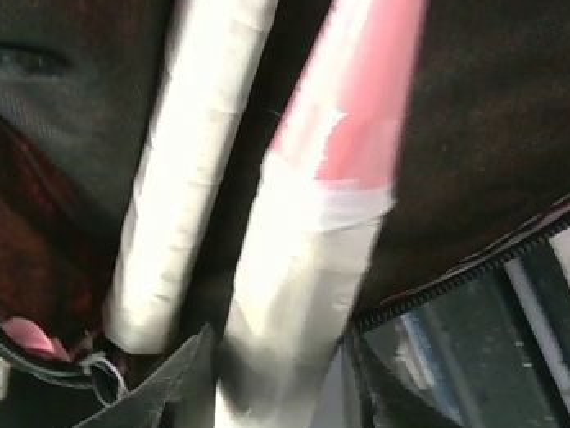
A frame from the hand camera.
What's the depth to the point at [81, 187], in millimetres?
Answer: 181
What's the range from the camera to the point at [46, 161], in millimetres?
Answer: 177
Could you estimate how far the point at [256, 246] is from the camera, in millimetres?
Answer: 125
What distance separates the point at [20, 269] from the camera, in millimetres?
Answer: 185
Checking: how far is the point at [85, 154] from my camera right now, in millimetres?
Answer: 169
